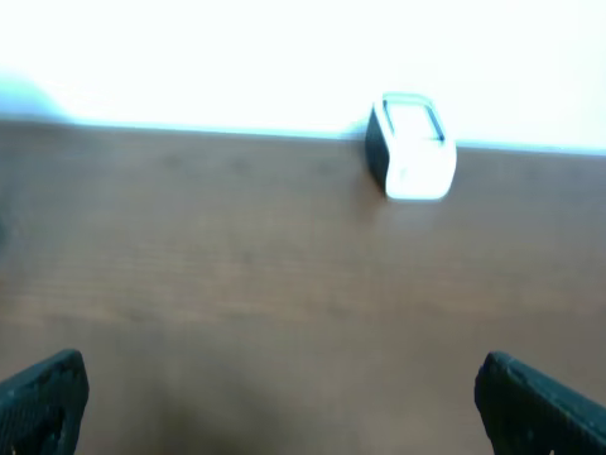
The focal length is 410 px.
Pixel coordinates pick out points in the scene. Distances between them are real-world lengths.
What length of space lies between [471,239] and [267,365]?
30.1cm

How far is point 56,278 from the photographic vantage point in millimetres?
325

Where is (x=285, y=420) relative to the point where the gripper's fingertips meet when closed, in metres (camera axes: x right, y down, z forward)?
(-0.005, 0.094, 0.176)

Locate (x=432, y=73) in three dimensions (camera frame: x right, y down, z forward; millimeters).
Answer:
(184, -219, 596)

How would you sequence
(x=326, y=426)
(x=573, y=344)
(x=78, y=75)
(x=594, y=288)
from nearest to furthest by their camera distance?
(x=326, y=426) → (x=573, y=344) → (x=594, y=288) → (x=78, y=75)

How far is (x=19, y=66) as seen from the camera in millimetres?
477

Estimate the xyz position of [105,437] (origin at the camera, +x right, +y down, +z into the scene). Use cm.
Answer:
(-11.9, 12.7, 23.8)

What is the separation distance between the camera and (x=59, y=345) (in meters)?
0.280

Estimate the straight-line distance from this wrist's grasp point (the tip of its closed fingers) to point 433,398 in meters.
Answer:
0.253

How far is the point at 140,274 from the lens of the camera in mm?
347

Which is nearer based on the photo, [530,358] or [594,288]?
[530,358]

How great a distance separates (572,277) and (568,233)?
0.323ft

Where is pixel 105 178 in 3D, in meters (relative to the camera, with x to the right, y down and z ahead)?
(-0.223, -0.055, 0.449)

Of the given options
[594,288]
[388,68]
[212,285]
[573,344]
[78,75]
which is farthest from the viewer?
[388,68]

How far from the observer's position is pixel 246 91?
55.6 cm

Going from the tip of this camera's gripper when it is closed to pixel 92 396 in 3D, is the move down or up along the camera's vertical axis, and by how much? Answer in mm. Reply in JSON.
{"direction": "down", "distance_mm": 76}

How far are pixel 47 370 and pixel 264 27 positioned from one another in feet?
1.678

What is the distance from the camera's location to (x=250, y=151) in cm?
55.9

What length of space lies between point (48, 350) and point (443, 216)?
1.434 feet

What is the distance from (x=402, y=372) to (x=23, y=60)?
1.781 feet

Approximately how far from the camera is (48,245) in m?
0.353

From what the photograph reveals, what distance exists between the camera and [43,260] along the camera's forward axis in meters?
0.337

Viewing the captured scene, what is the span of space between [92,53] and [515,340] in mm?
555

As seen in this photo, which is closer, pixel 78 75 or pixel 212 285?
pixel 212 285

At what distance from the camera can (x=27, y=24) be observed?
45.3cm

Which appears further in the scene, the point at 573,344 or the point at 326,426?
the point at 573,344

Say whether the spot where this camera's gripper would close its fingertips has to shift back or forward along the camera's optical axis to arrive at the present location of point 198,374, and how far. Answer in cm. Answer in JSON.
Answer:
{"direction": "forward", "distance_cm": 18.9}
